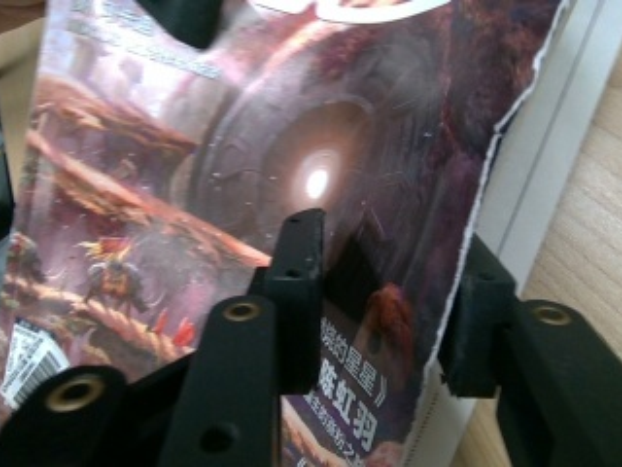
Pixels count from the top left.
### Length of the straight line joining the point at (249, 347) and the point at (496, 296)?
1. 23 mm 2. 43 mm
2. 43 mm

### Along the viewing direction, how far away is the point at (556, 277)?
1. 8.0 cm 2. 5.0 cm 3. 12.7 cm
3. 12.7 cm

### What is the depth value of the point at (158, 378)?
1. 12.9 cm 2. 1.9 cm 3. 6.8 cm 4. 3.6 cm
3. 6.8 cm

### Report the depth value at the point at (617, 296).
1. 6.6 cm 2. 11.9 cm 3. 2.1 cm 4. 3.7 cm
2. 11.9 cm

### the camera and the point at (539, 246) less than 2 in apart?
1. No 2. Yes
1. No

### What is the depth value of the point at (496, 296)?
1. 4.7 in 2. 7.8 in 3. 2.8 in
3. 2.8 in

